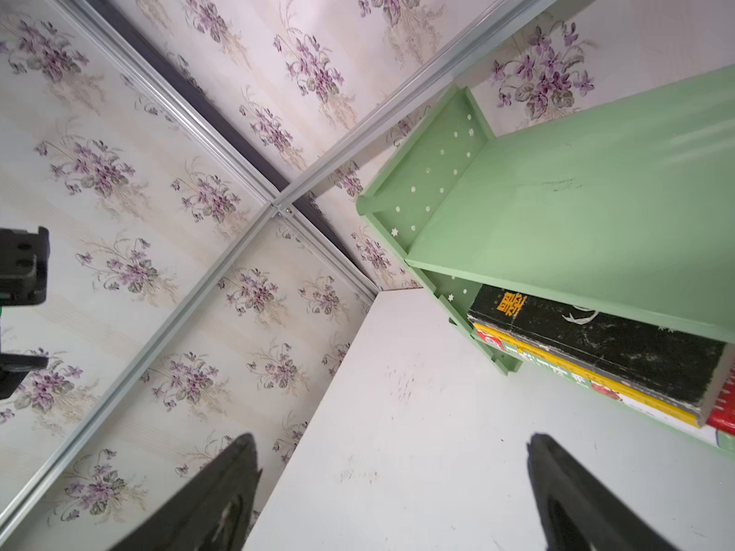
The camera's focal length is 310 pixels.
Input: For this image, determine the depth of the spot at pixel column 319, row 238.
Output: 90.5 cm
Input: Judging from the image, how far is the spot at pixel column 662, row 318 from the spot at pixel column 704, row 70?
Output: 34.0 cm
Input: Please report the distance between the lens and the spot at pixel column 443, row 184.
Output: 38.0 cm
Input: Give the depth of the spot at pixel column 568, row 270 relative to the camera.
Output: 18.3 cm
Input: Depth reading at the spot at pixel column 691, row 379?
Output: 18.4 cm
